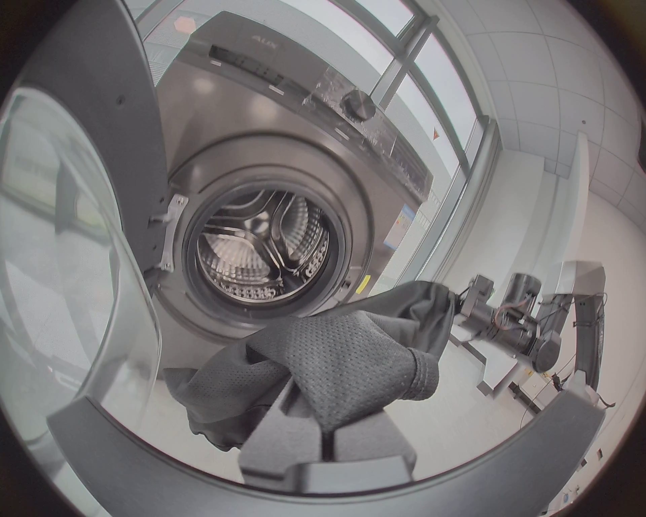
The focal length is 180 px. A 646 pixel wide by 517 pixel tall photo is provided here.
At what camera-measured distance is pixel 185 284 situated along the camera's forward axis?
26.6 centimetres

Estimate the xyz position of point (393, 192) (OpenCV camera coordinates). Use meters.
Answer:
(0.159, -0.149, 0.363)

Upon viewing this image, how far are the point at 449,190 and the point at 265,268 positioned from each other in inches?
89.21

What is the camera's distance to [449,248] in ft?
5.713

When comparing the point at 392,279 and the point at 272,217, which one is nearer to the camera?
the point at 272,217

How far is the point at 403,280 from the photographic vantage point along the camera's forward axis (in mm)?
2010

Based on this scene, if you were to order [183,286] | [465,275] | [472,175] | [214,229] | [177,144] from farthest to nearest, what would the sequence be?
[465,275]
[472,175]
[214,229]
[183,286]
[177,144]

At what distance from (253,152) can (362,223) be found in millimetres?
256

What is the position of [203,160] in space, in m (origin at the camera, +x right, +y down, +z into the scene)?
(-0.175, -0.143, 0.203)

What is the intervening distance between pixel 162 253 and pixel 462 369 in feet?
7.283

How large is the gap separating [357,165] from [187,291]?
397 mm

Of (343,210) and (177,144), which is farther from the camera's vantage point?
(343,210)

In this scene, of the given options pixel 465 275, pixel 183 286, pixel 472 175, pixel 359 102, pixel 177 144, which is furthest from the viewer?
pixel 465 275

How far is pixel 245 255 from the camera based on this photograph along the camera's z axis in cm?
58.5

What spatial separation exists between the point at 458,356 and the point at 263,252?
2.243 m

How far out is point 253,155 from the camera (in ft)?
0.764

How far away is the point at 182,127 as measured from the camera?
0.164 metres

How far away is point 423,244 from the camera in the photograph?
1.926 m

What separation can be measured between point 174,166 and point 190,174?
0.028m

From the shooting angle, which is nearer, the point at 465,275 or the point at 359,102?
the point at 359,102

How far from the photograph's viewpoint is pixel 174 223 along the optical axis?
0.219 metres

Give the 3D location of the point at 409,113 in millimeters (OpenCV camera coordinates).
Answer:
(687, -1146, 1041)

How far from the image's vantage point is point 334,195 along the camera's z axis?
0.321 metres
